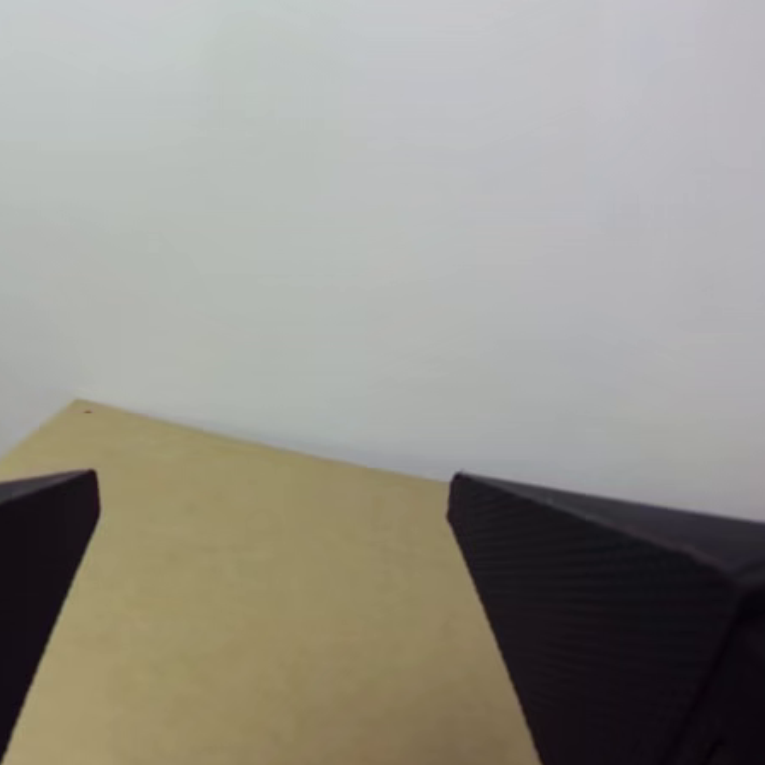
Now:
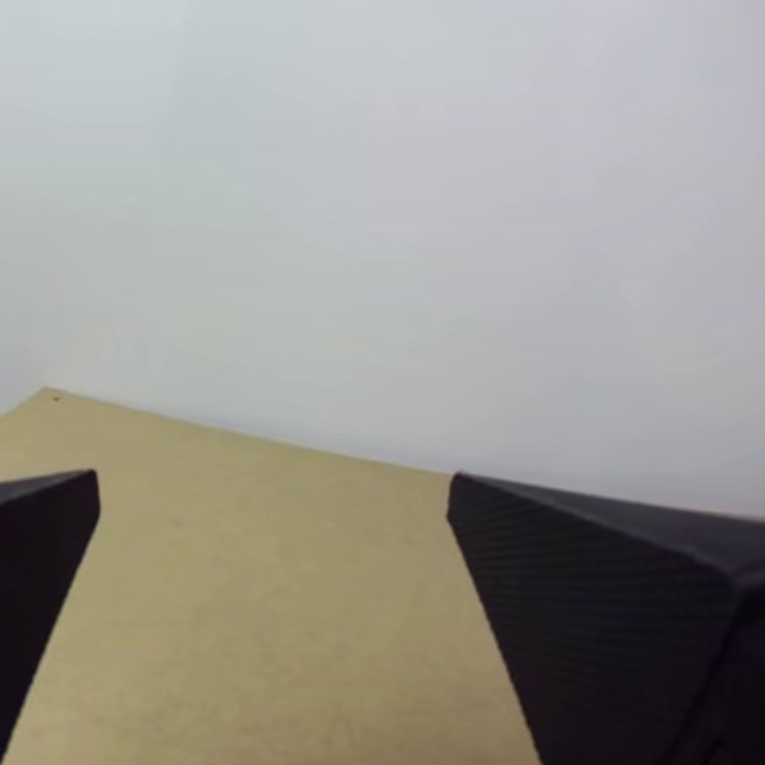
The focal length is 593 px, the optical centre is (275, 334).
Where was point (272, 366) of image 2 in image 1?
[300, 377]
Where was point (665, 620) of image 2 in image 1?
on the gripper
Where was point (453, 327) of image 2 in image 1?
[481, 339]
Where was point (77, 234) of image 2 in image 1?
[103, 244]
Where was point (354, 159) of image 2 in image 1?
[383, 169]
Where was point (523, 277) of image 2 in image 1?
[553, 289]
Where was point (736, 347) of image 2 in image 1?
[764, 358]
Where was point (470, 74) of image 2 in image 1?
[501, 80]
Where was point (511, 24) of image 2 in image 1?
[543, 28]
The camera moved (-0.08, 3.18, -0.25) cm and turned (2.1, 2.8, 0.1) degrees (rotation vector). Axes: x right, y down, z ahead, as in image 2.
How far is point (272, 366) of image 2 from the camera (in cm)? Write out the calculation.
In image 1: (300, 377)
Lens distortion: small
Corrected for the turn = (300, 377) rotated by (-2.1, -2.8, -0.1) degrees = (271, 399)
Disparity in y = 399 - 366 = 33 px
Pixels from centre = 399 - 334 = 65 px
Depth = (focal length * move down - pixels from centre * move ahead) / disparity = (593 * 3.18 - 65 * (-0.25)) / 33 = (1885.74 - (-16.25)) / 33 = 1901.99 / 33 = 57.6 cm
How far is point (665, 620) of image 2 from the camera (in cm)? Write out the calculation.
In image 1: it moves with the camera, so can't triangulate
Depth ≈ 4.6 cm
